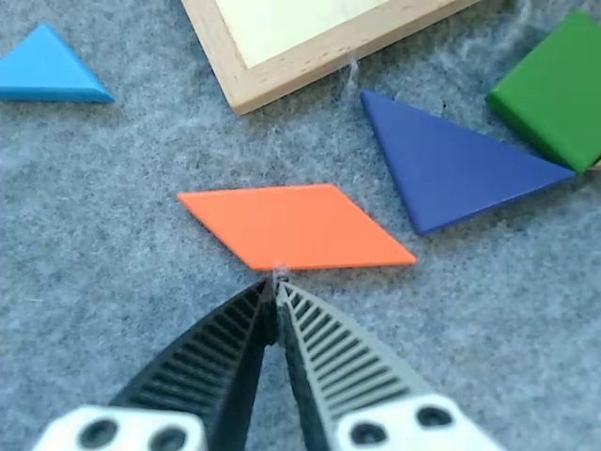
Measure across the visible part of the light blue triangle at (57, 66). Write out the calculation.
Physical size ≈ 2.1 cm
Edges: (56, 100), (58, 35)
Size in pixels = sqrt((58 - 56)^2 + (100 - 35)^2) = 65 px
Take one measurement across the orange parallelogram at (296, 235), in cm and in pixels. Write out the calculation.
Physical size ≈ 2.5 cm
Edges: (295, 185), (298, 269)
Size in pixels = sqrt((298 - 295)^2 + (269 - 185)^2) = 84 px
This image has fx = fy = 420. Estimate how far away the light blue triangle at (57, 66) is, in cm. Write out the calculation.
Depth = focal length * physical size / size in pixels = 420 * 2.1 / 65 = 13.6 cm
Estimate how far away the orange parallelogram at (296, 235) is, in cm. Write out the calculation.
Depth = focal length * physical size / size in pixels = 420 * 2.5 / 84 = 12.5 cm
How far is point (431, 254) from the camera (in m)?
0.130
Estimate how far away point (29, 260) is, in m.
0.143
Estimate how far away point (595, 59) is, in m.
0.120
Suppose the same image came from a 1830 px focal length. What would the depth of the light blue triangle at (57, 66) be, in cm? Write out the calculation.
Depth = focal length * physical size / size in pixels = 1830 * 2.1 / 65 = 59.1 cm
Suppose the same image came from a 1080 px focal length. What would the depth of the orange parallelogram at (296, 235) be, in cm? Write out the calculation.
Depth = focal length * physical size / size in pixels = 1080 * 2.5 / 84 = 32.1 cm
